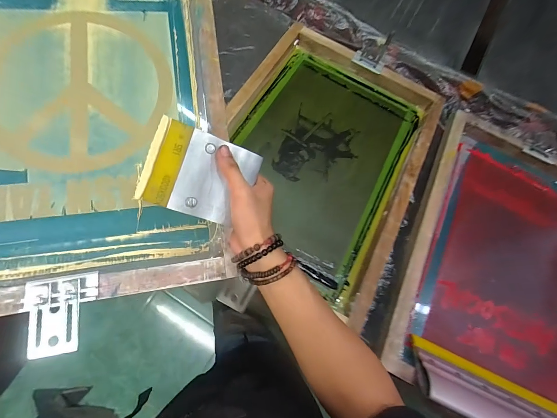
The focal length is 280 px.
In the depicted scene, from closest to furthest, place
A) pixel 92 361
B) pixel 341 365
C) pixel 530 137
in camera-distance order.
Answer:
1. pixel 341 365
2. pixel 530 137
3. pixel 92 361

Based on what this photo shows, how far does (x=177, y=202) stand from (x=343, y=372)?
28.1 centimetres

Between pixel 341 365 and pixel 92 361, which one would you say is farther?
pixel 92 361

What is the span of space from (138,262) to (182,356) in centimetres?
114.8

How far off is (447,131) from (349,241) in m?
0.429

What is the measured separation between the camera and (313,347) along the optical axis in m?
0.337

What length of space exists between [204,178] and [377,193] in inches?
18.07

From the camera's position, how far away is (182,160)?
32.9 cm

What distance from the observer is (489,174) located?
0.794 meters

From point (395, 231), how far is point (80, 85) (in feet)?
2.062

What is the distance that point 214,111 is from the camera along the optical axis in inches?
16.81

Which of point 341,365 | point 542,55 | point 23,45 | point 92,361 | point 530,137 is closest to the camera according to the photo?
point 341,365

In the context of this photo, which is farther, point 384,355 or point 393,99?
point 393,99

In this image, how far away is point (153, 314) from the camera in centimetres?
138.4

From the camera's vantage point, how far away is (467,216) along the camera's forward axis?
0.888 meters

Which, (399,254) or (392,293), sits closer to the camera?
(392,293)

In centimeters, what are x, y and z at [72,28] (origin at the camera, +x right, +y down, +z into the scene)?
(-34.9, -30.5, 46.6)

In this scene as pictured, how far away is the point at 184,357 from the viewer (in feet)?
4.329

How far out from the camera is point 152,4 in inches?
19.89

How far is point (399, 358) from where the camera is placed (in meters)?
0.490

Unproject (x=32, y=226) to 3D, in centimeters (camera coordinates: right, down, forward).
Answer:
(-34.9, 2.4, 39.2)

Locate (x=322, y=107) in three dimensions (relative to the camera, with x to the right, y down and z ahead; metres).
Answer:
(0.116, -0.266, 0.723)

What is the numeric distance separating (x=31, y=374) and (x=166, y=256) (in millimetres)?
1466
